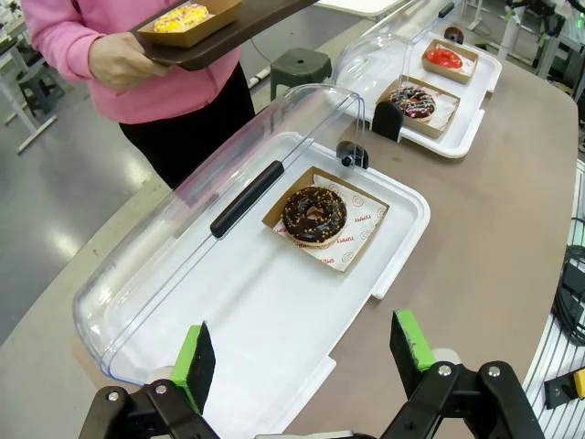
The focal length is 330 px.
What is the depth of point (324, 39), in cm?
250.6
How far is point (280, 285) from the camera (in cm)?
45.4
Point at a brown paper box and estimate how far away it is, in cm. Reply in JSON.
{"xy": [441, 70], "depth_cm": 65.9}
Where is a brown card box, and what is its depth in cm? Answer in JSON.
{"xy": [271, 219], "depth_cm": 48.3}
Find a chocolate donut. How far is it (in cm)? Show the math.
Location: (315, 212)
Edges: (286, 203), (342, 228)
Size in the image = sqrt((342 - 286)**2 + (228 - 203)**2) = 61 px
Physical size ~ 9.0 cm
Distance from the camera = focal length * physical size / size in the image = 330 * 9.0 / 61 = 48.7 cm
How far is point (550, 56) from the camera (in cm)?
140.8
